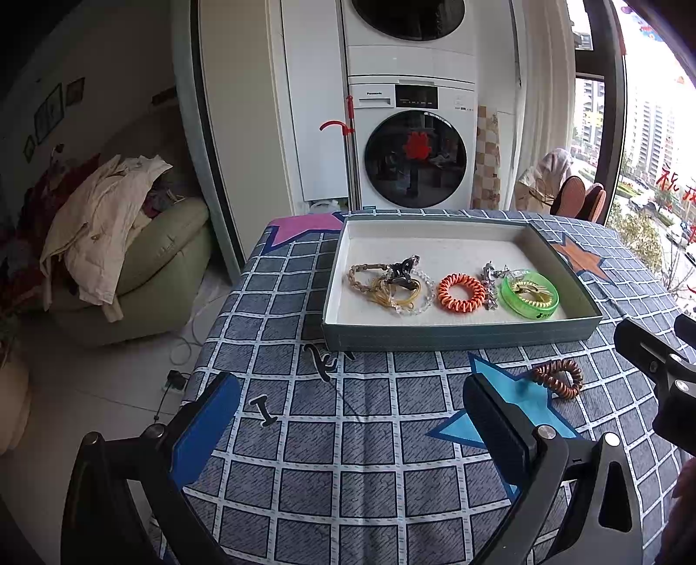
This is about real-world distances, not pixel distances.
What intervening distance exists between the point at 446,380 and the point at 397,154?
114.8cm

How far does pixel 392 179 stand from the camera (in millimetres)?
1170

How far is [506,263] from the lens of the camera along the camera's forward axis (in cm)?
32.0

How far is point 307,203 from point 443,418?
128.8cm

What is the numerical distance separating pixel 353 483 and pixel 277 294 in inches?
8.85

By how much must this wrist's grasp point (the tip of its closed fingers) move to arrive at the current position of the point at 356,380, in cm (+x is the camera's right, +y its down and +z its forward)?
(0.4, 3.3, 8.2)

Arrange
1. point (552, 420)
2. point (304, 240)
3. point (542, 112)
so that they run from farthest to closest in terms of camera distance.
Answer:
point (542, 112), point (304, 240), point (552, 420)

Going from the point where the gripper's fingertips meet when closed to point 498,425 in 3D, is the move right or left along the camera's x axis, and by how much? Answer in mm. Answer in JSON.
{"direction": "right", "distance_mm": 49}

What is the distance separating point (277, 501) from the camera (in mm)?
139

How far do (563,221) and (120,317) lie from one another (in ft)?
4.468

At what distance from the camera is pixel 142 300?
2.445 feet

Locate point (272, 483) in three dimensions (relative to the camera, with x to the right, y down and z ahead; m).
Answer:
(-0.055, 0.131, 0.150)

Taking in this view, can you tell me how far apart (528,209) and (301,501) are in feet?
3.890

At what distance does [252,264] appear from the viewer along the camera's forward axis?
359 mm

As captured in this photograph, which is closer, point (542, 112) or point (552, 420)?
point (552, 420)

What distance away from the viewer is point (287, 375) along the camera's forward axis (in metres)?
0.224

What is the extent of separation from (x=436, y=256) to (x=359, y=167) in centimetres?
96.9

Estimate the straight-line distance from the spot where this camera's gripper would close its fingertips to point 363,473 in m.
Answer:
0.087

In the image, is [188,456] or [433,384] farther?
[433,384]

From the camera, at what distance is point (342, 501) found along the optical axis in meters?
0.138

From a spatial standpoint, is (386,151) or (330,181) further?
(330,181)

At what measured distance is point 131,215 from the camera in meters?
0.690

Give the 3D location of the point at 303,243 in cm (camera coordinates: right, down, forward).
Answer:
(-7.2, -8.2, 39.9)

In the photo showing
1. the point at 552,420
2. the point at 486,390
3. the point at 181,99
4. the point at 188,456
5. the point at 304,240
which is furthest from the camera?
the point at 181,99

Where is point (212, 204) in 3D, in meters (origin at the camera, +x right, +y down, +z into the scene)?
(-0.569, -0.379, 0.948)

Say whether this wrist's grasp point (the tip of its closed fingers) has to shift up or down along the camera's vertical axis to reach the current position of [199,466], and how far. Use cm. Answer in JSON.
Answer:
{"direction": "down", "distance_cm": 2.1}

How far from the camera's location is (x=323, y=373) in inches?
8.61
